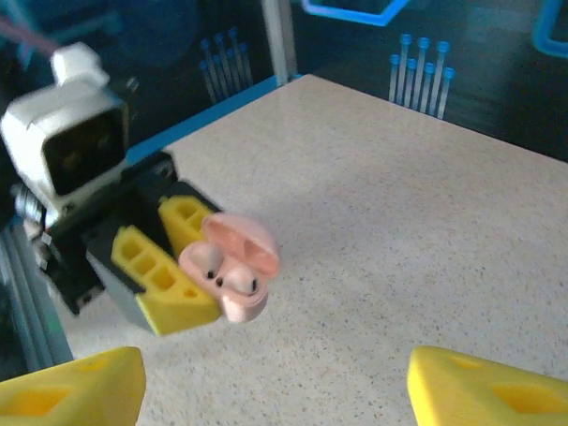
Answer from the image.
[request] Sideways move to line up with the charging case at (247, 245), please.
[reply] left 1.3 cm
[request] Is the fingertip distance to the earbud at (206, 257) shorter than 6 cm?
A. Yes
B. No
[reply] B. No
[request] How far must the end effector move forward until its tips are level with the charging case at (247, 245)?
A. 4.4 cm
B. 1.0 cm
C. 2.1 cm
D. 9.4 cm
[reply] D. 9.4 cm
